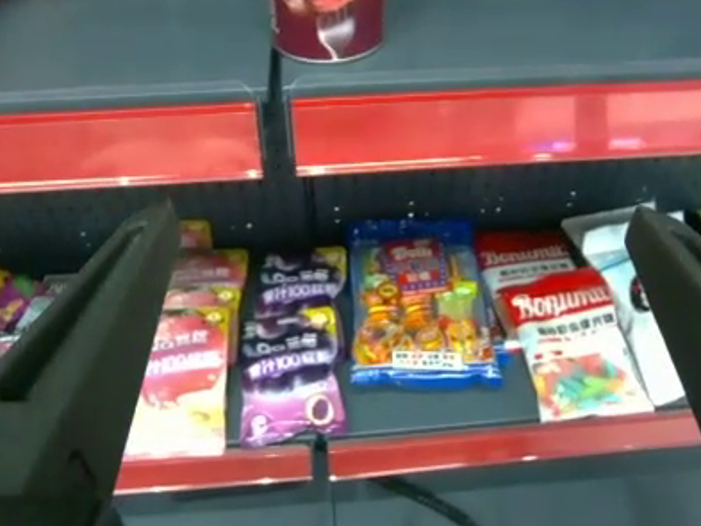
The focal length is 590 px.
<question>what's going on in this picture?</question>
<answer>a gripper is reaching toward a dark store shelf with red edging that holds several bags of sweets.</answer>
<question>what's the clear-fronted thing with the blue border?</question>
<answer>a bag of assorted candy</answer>
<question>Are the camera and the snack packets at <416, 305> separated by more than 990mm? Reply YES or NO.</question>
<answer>NO</answer>
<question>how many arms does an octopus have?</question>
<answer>an octopus has eight arms.</answer>
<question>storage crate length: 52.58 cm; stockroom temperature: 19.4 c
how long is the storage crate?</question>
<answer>the storage crate is 52.58 cm long.</answer>
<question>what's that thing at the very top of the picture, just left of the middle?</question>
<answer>the bottom of a dark red can</answer>
